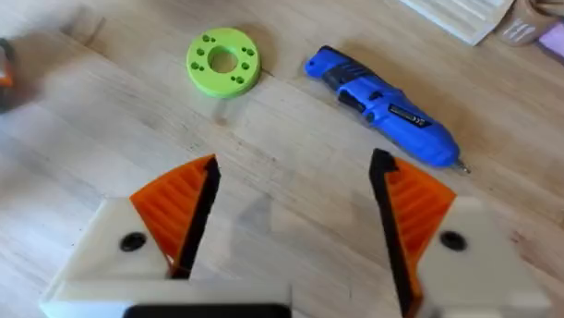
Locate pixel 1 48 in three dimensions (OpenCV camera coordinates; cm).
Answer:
(-34.0, -13.4, 41.1)

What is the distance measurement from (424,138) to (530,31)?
212 mm

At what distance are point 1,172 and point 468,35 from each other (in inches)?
24.22

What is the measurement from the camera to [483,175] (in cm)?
41.6

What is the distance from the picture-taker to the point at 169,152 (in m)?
0.414

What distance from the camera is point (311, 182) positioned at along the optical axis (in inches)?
16.11

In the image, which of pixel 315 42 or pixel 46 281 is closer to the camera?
pixel 46 281

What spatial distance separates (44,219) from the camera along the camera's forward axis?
0.392 meters

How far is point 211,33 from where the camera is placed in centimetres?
43.3

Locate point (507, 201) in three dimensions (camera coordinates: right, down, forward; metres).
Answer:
(0.274, 0.051, 0.409)

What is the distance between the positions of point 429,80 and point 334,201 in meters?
0.208

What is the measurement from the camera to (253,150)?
16.42 inches

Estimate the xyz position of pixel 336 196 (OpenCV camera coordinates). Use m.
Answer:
(0.065, 0.045, 0.406)

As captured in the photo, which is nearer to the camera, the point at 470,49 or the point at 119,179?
the point at 119,179

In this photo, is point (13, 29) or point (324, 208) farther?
point (13, 29)

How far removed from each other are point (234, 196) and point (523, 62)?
42.5cm

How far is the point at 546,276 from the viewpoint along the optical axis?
389 millimetres

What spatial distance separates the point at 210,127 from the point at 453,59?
0.336 meters

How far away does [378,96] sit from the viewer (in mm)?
393

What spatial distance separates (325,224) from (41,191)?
1.101 ft

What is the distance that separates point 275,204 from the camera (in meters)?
0.402
